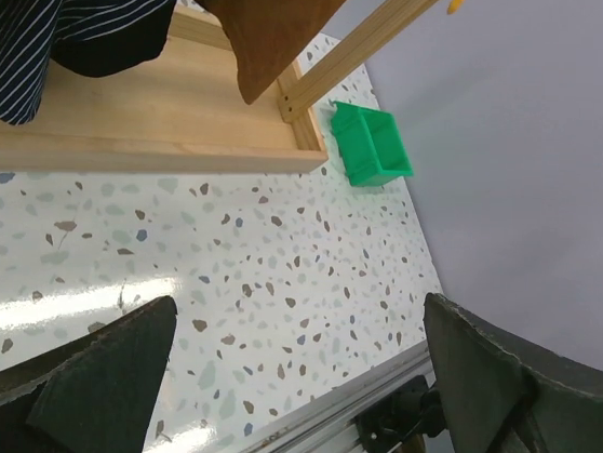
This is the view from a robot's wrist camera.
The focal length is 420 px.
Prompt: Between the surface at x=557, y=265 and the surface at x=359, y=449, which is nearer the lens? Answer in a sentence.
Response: The surface at x=359, y=449 is closer to the camera.

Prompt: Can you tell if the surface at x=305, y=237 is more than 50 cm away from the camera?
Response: Yes.

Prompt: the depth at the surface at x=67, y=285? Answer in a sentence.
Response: That's 44.1 cm.

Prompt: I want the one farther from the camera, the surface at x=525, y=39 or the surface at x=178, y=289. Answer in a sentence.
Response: That's the surface at x=525, y=39.

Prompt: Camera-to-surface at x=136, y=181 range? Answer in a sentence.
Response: That's 53.1 cm.

